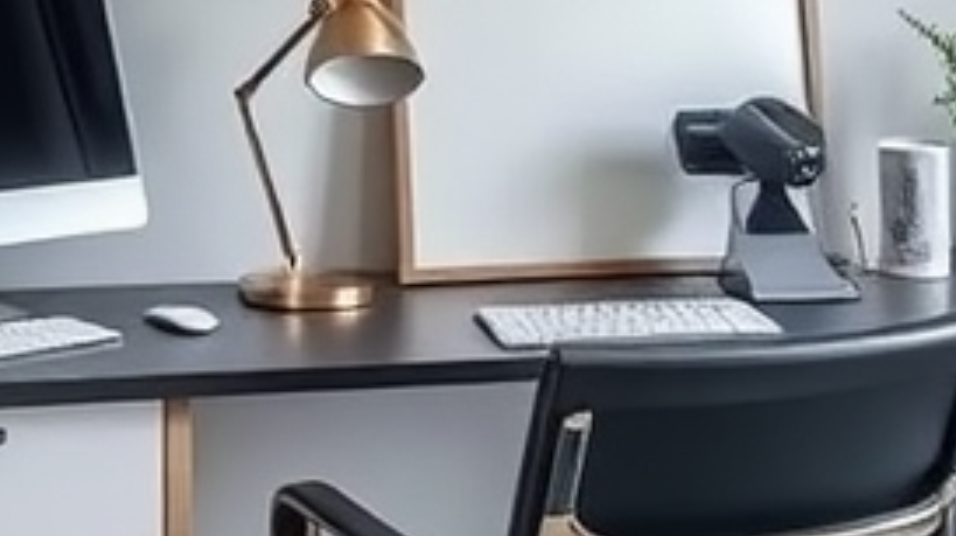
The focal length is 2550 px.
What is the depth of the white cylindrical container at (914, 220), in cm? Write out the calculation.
Opposite edges: (916, 141), (918, 282)
True size ~ 17.1 cm
Size in pixels = sqrt((918 - 916)**2 + (282 - 141)**2) = 141 px
Depth = focal length * true size / size in pixels = 2550 * 17.1 / 141 = 309.3 cm
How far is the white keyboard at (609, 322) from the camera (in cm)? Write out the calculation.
Opposite edges: (481, 332), (766, 314)
True size ~ 31.2 cm
Size in pixels = sqrt((766 - 481)**2 + (332 - 314)**2) = 286 px
Depth = focal length * true size / size in pixels = 2550 * 31.2 / 286 = 278.2 cm
